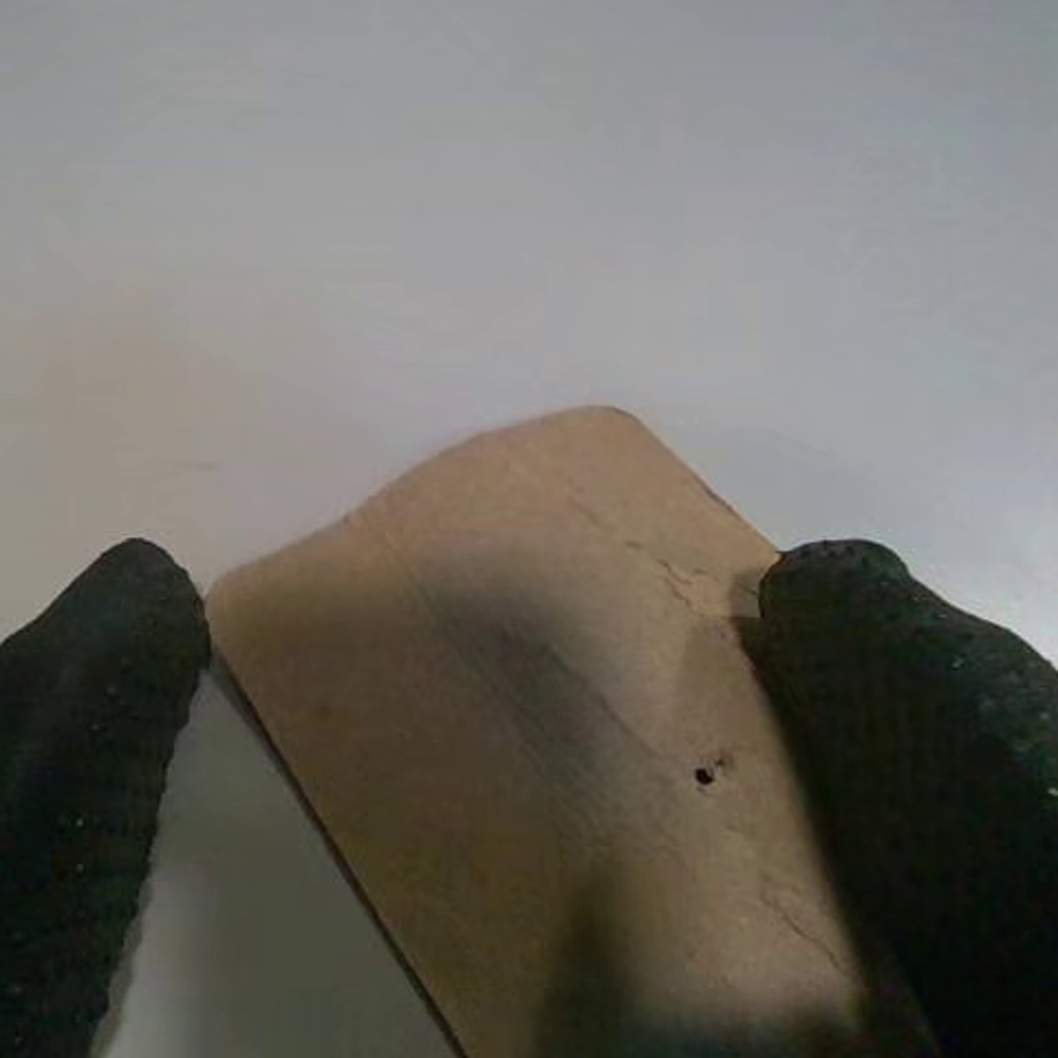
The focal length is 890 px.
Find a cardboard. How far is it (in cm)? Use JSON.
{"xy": [494, 673], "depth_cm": 9.5}
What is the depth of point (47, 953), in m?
0.063
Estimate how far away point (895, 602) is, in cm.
7.9
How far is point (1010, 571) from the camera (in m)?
0.115
